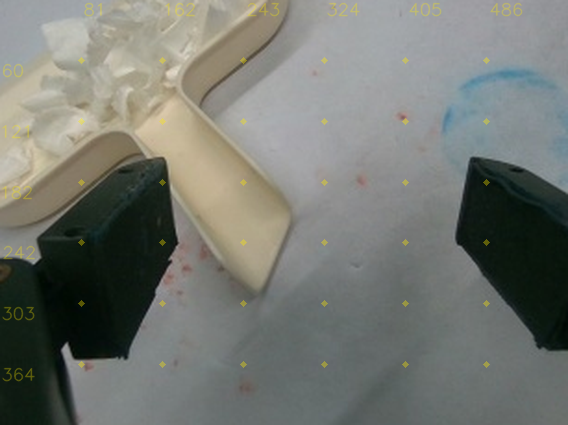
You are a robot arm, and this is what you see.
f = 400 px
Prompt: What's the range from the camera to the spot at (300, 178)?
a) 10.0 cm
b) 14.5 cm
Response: b) 14.5 cm

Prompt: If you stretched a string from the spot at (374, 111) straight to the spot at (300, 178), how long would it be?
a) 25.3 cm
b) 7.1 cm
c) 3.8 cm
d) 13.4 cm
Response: c) 3.8 cm

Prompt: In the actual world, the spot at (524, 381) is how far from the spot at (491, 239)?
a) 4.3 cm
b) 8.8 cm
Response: a) 4.3 cm

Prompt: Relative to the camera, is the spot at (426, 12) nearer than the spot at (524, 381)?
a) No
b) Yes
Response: a) No

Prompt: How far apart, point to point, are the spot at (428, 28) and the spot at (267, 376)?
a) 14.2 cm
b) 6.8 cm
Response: a) 14.2 cm

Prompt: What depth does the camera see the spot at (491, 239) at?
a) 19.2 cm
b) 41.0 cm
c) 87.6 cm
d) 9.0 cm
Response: d) 9.0 cm

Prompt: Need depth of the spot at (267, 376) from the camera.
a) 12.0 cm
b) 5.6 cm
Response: a) 12.0 cm

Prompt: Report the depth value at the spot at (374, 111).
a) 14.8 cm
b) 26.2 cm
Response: a) 14.8 cm

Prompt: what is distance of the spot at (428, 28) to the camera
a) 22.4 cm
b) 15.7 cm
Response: b) 15.7 cm

